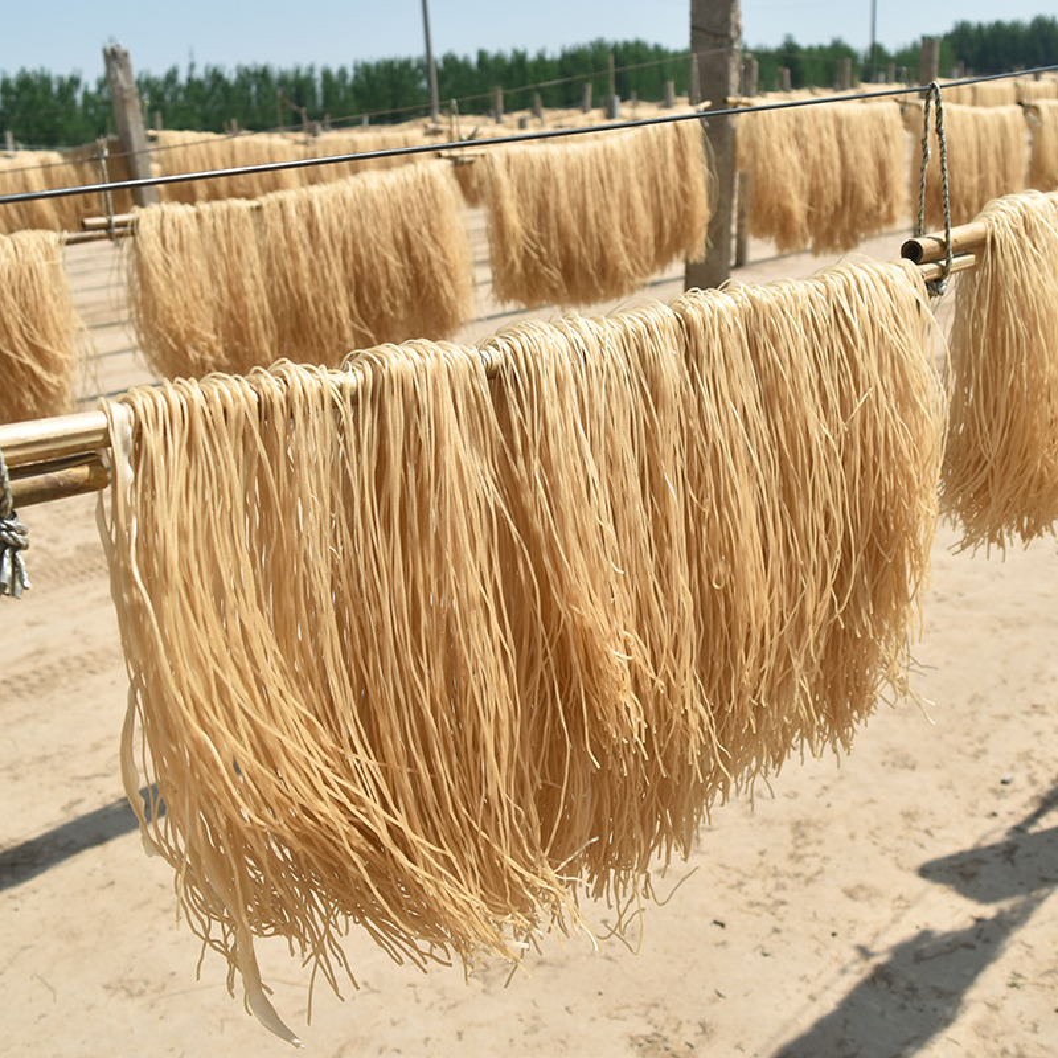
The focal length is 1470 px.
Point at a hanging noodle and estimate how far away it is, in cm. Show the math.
Pixel: (513, 609)
Endpoints: (130, 780), (936, 410)
Span in pixels = sqrt((936 - 130)**2 + (780 - 410)**2) = 887 px
True span ~ 89.6 cm
Distance = focal length * true span / span in pixels = 1470 * 89.6 / 887 = 148.5 cm
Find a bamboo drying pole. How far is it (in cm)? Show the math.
Pixel: (936, 244)
Endpoints: (901, 254), (985, 232)
Span in pixels = sqrt((985 - 901)**2 + (254 - 232)**2) = 87 px
True span ~ 10.4 cm
Distance = focal length * true span / span in pixels = 1470 * 10.4 / 87 = 175.7 cm
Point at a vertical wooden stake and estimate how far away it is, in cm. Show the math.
Pixel: (130, 121)
Endpoints: (114, 44), (147, 205)
Span in pixels = sqrt((147 - 114)**2 + (205 - 44)**2) = 164 px
True span ~ 48.9 cm
Distance = focal length * true span / span in pixels = 1470 * 48.9 / 164 = 438.3 cm
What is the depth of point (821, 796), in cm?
255.5
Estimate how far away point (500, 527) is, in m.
1.497
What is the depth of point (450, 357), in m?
1.438
